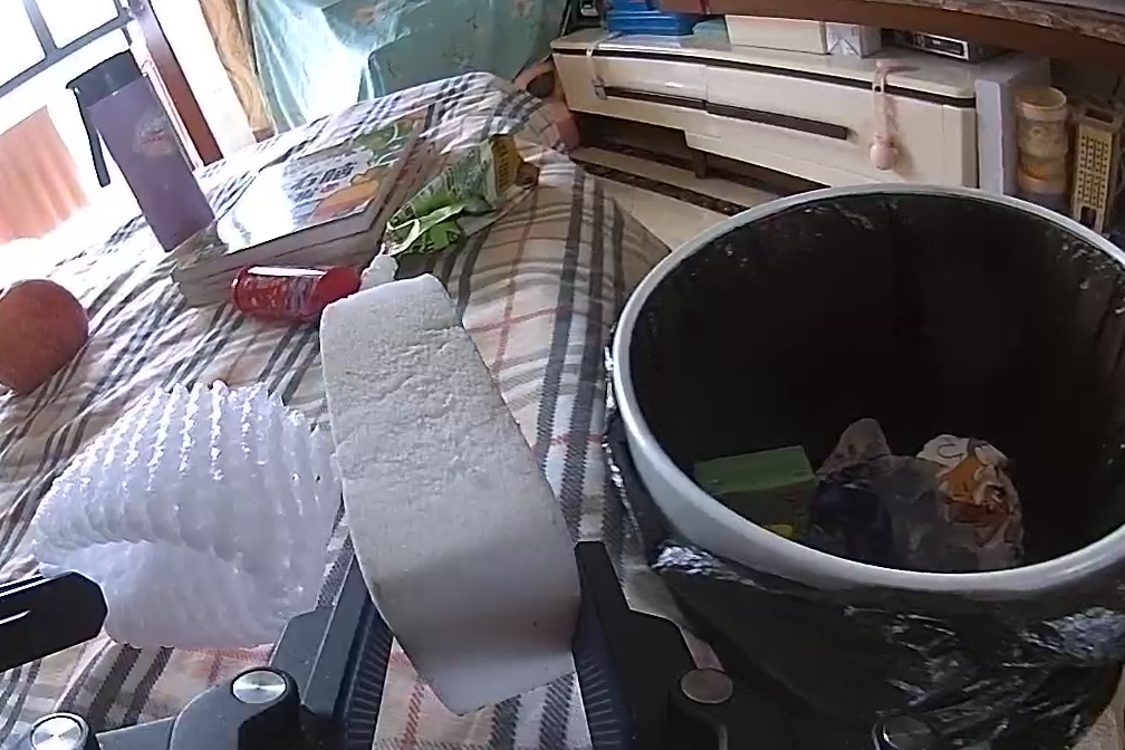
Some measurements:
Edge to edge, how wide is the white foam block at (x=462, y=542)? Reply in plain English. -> Probably around 0.029 m.
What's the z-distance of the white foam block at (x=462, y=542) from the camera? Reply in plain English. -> 0.091 m, roughly.
